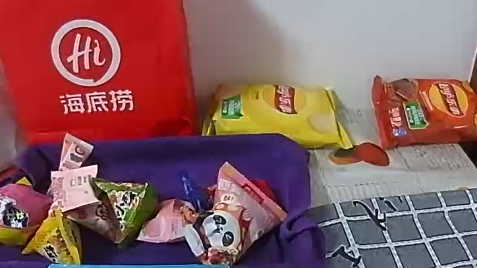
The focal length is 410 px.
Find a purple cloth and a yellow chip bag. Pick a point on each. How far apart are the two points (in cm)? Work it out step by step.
Purple cloth: at (286, 267), depth ≈ 33.3 cm
Yellow chip bag: at (246, 109), depth ≈ 51.6 cm
Gap in the image plane ≈ 16.8 cm
Depth gap = 51.6 − 33.3 = 18.3 cm
Straight-line distance = √(gap in the image plane² + depth gap²) = √(16.8² + 18.3²) = 24.8 cm
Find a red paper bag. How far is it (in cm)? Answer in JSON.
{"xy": [88, 23], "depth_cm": 39.6}
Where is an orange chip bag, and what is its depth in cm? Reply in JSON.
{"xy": [414, 109], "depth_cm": 52.4}
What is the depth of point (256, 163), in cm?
48.2
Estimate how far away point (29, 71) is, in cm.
42.9
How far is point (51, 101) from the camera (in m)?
0.46
